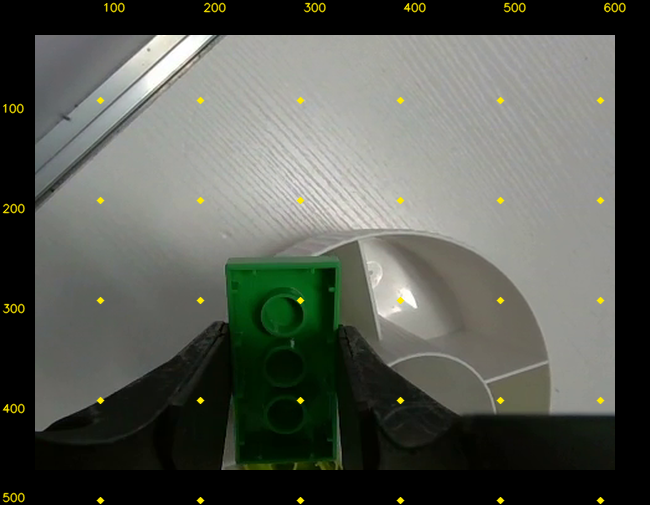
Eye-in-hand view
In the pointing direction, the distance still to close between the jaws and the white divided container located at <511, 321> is 4.4 cm.
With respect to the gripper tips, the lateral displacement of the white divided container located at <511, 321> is 9.9 cm right.
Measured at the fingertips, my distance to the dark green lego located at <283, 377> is 1.3 cm.
